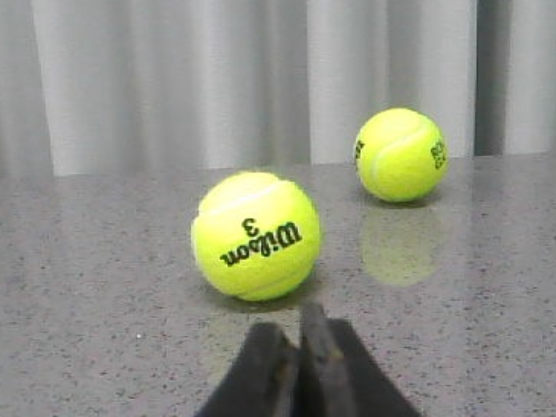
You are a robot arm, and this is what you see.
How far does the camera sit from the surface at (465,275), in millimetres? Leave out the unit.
416
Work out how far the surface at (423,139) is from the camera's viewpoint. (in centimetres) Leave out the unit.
51.8
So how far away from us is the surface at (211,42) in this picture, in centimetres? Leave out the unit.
63.2
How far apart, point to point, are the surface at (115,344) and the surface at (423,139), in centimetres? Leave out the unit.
26.3
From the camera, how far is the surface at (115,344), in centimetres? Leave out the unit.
36.3
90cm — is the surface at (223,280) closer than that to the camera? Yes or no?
Yes
